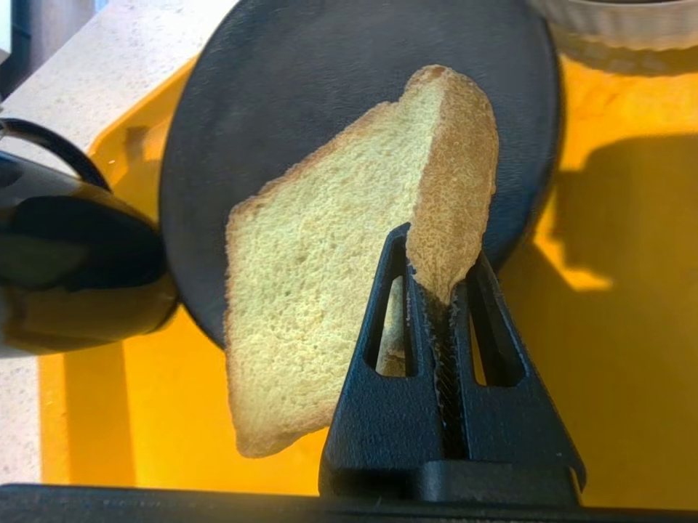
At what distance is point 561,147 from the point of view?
16.4cm

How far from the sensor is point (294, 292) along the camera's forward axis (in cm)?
16.4

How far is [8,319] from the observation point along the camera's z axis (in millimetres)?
188

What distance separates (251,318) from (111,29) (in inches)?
11.21

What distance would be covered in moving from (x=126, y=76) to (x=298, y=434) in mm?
280

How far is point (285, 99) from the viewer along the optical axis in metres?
0.22

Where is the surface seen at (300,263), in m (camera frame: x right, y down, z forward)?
(-0.016, 0.001, 0.165)

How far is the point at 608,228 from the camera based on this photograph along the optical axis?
0.15m

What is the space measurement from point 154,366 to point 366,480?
21.3cm

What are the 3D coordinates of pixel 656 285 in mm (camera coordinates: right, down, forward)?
(95, 7, 138)

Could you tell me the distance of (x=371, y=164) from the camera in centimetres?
15.3

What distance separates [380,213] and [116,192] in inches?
8.85

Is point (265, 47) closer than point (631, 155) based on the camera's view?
No

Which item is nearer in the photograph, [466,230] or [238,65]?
[466,230]

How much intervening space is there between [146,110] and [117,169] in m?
0.05

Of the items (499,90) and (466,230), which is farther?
(499,90)

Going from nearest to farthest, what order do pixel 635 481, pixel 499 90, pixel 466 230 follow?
1. pixel 466 230
2. pixel 635 481
3. pixel 499 90

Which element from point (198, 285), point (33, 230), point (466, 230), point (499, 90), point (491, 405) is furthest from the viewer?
point (198, 285)

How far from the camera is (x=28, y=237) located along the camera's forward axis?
18.8 cm

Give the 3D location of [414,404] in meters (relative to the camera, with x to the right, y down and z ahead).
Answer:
(0.011, 0.025, 0.081)

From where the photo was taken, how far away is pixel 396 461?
0.07 m

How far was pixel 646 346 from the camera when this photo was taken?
13.7 centimetres

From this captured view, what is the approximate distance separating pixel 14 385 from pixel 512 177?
351 mm
